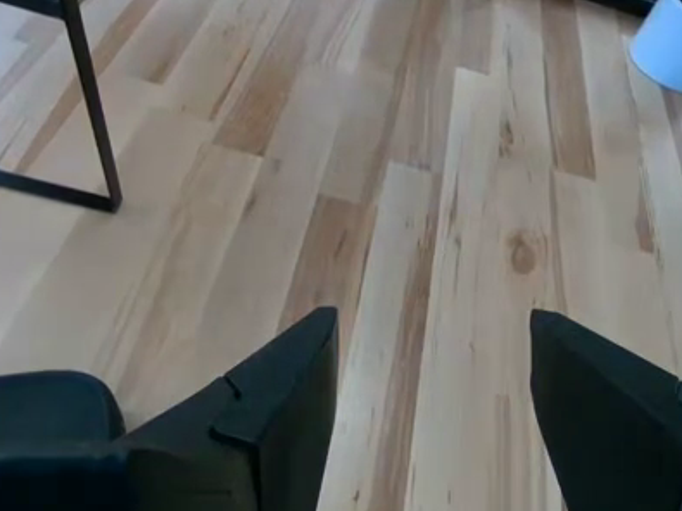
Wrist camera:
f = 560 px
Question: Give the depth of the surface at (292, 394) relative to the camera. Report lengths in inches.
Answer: 2.9 inches

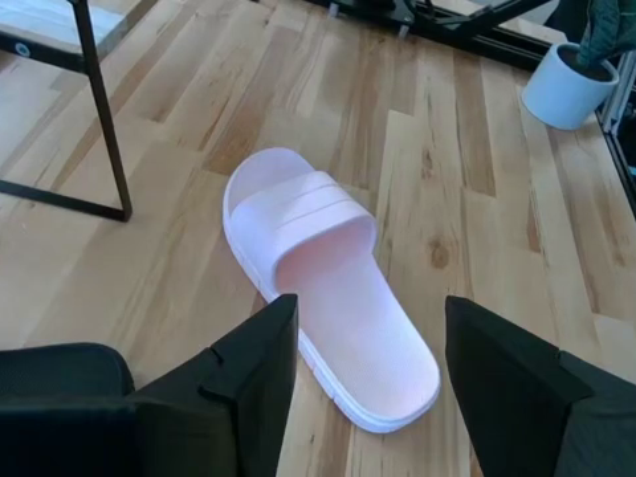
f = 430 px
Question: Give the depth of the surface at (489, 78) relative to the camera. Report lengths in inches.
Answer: 24.6 inches

